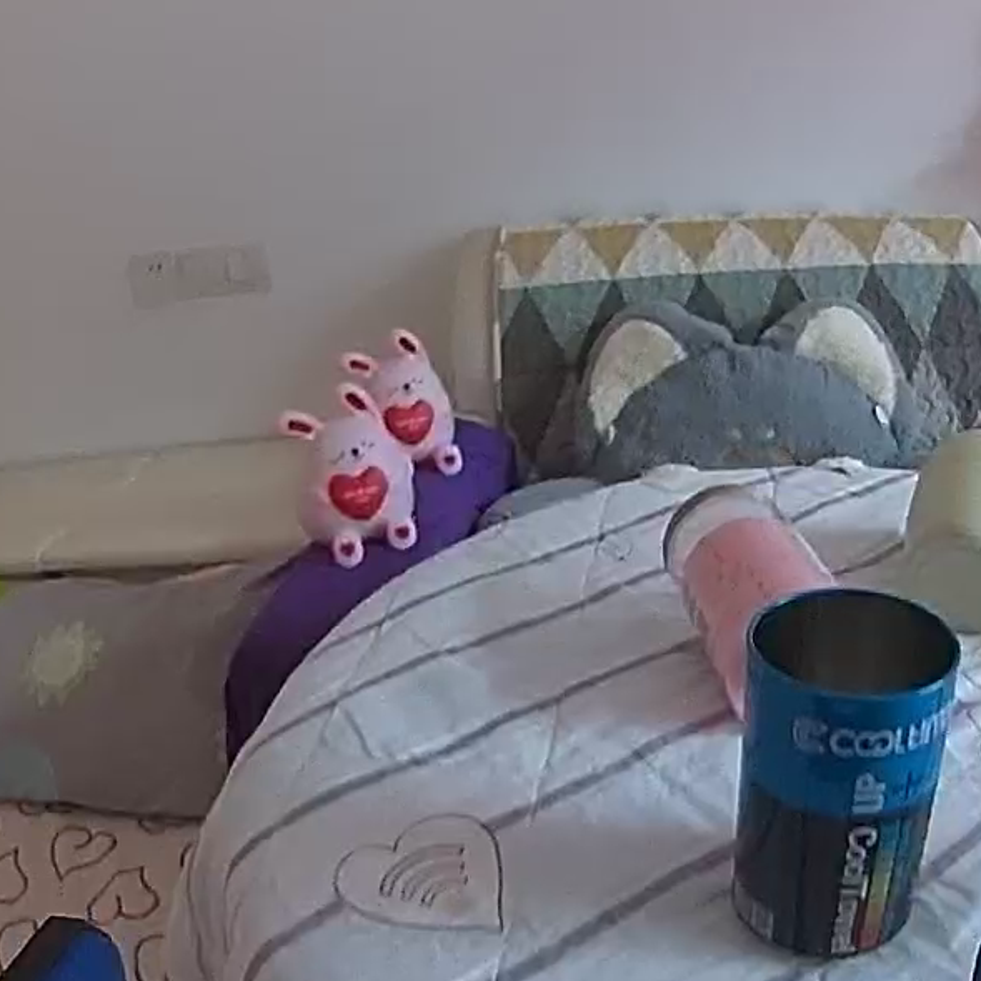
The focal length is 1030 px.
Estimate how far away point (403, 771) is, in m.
0.440
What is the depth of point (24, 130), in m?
1.418
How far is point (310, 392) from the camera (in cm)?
159.0
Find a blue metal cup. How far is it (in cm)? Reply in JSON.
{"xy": [800, 845], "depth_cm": 30.5}
